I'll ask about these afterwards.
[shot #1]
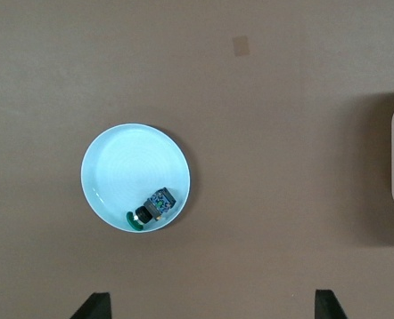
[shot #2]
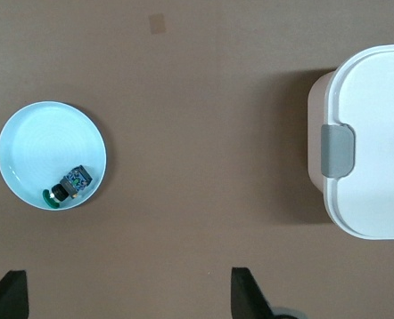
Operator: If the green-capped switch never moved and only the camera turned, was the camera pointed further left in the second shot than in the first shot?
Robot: no
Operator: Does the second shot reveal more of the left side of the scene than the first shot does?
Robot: no
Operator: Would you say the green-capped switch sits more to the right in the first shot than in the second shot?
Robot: yes
